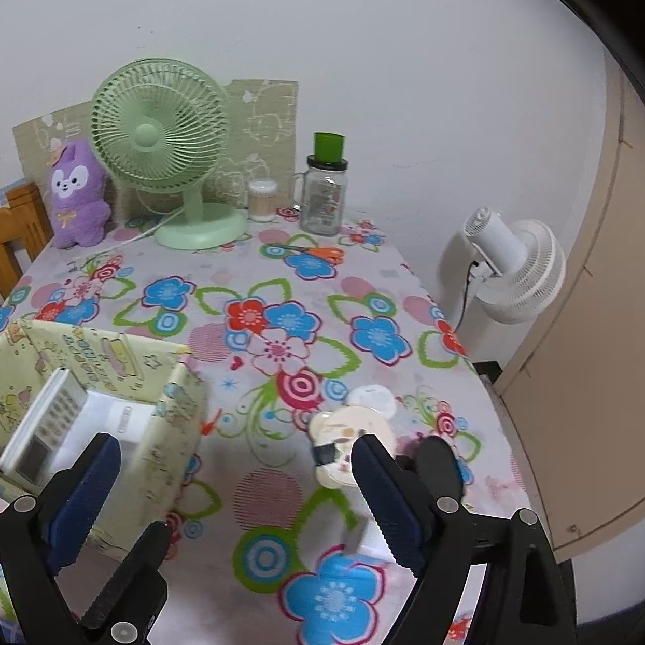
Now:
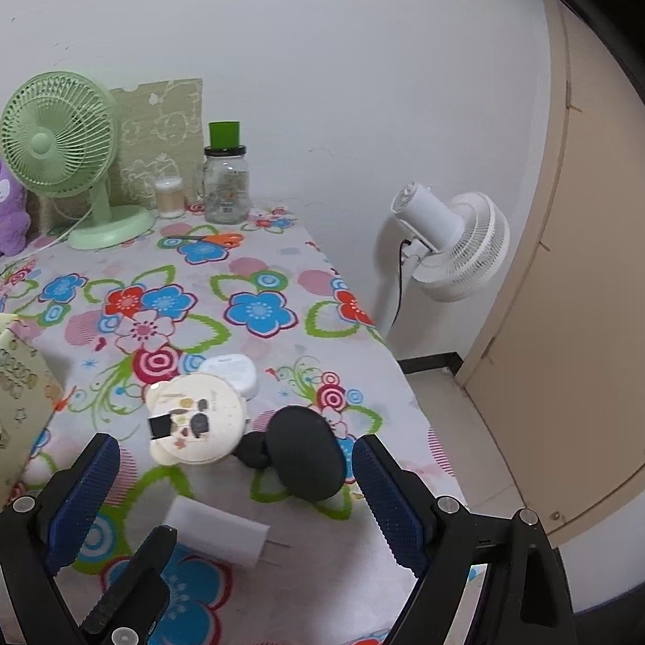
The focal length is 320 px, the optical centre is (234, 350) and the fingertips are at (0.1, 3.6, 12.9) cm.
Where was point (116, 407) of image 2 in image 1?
[269, 432]
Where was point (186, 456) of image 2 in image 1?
[349, 479]
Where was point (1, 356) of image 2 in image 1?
[179, 394]
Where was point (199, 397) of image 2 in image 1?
[358, 427]
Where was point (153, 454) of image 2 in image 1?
[318, 479]
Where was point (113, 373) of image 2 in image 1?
[258, 396]
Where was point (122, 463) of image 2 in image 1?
[286, 488]
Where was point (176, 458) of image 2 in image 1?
[339, 482]
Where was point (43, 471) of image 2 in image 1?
[201, 499]
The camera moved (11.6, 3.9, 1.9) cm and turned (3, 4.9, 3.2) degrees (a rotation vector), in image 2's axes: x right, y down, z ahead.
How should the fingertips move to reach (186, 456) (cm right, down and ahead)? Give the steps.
In image 1: (349, 479)
Lens distortion: too large to triangulate
Estimated depth ≈ 22.2 cm
Right of the camera ≈ -3.5 cm
Down from the camera ≈ 7.6 cm
Offset = (right, down, depth) - fingertips = (-3.5, 7.6, 22.2) - (0.1, 3.6, 12.9) = (-3.6, 4.0, 9.3) cm
Between the fingers? no
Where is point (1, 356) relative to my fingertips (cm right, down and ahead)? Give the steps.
In image 1: (179, 394)
Lens distortion: too large to triangulate
Estimated depth ≈ 18.8 cm
Right of the camera ≈ -17.0 cm
Down from the camera ≈ 0.4 cm
Offset = (right, down, depth) - fingertips = (-17.0, 0.4, 18.8) - (0.1, 3.6, 12.9) = (-17.1, -3.2, 5.9) cm
Between the fingers? no
